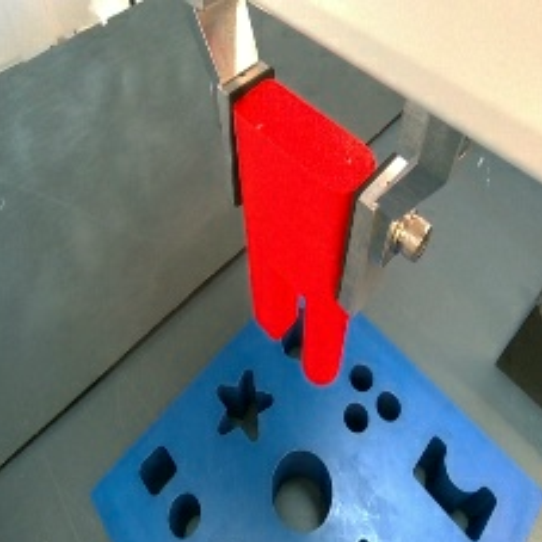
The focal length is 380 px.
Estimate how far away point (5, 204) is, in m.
0.311
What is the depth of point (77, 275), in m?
0.340
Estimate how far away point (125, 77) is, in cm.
34.7
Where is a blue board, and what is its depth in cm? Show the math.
Location: (416, 502)
Endpoints: (120, 463), (512, 463)
Size in the image = 512 - 120 = 392 px
Physical size ≈ 28.3 cm
Distance = focal length · physical size / size in the image = 380 · 28.3 / 392 = 27.4 cm
